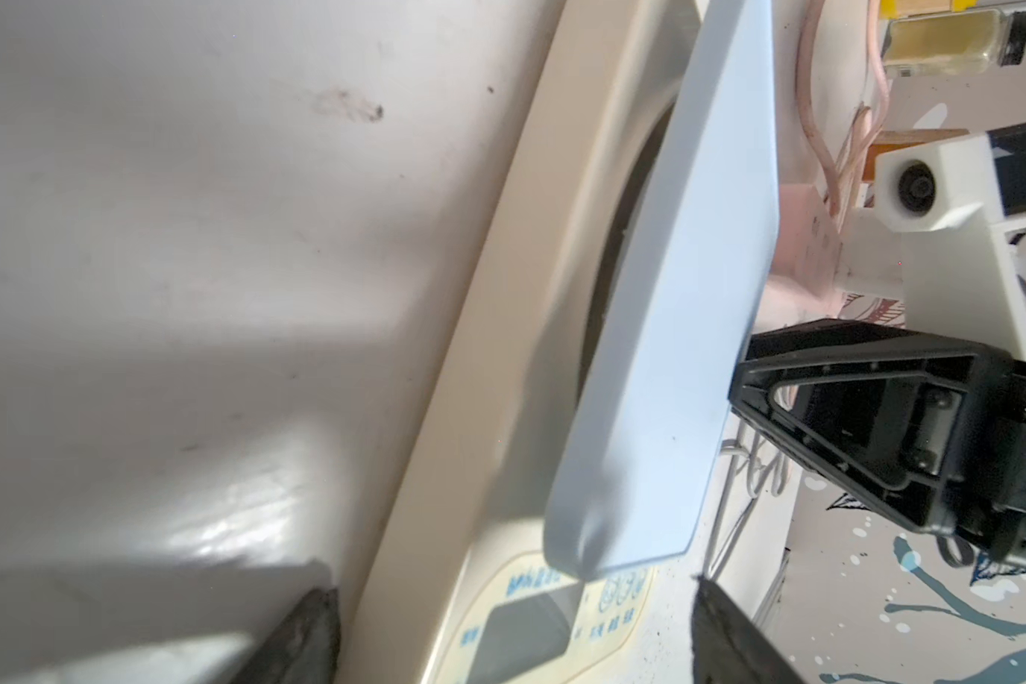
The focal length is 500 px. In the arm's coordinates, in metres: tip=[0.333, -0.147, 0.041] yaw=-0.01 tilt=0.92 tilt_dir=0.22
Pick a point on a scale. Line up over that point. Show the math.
Scale: at (666, 274)
Going straight down, the gripper lands at: (491, 598)
Gap right in the picture ≈ 0.030 m
Gap up in the picture ≈ 0.057 m
Picture right, in the arm's axes = (cos(yaw), sin(yaw)) = (cos(-0.01), sin(-0.01)) = (1.000, -0.010)
Picture up, in the arm's axes = (-sin(yaw), cos(yaw)) = (0.010, 1.000)
Move = gap right * picture right + gap up * picture up = 0.030 * (1.000, -0.010) + 0.057 * (0.010, 1.000) = (0.031, 0.057) m
Target = tip + move = (0.333, -0.147) + (0.031, 0.057) = (0.364, -0.090) m
Distance to move = sqrt(0.031^2 + 0.057^2) = 0.065 m
Lined up before moving (within 0.02 m)? 0.065 >= 0.02, so no
